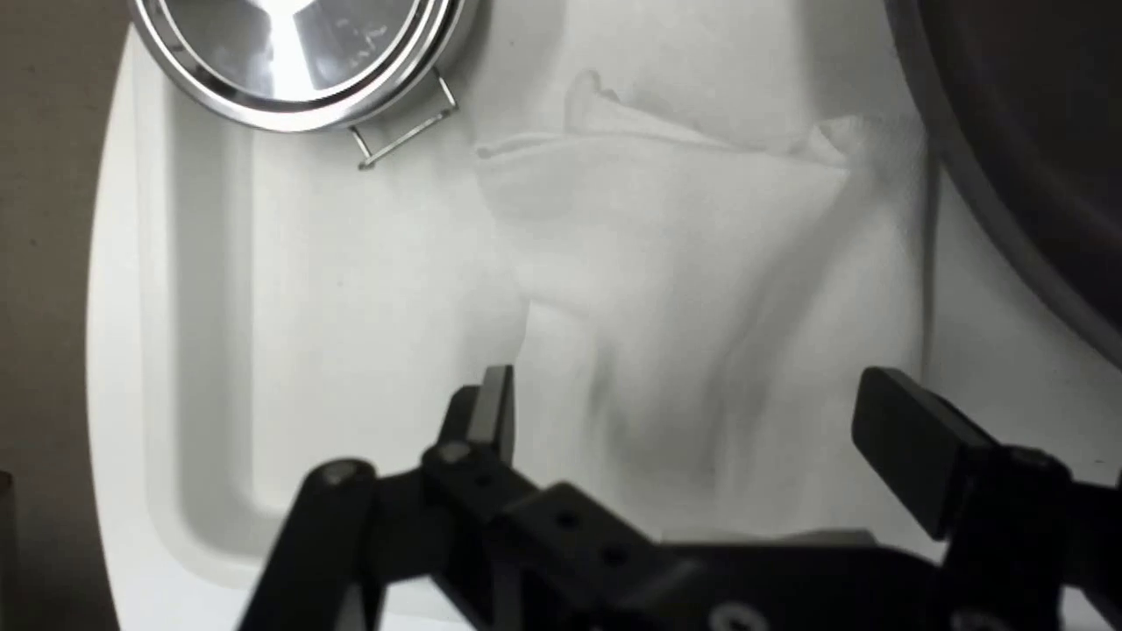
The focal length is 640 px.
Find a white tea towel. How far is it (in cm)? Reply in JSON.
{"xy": [719, 259], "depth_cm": 18.1}
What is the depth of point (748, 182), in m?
0.175
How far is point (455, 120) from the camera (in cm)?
22.6
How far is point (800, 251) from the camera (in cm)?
18.2
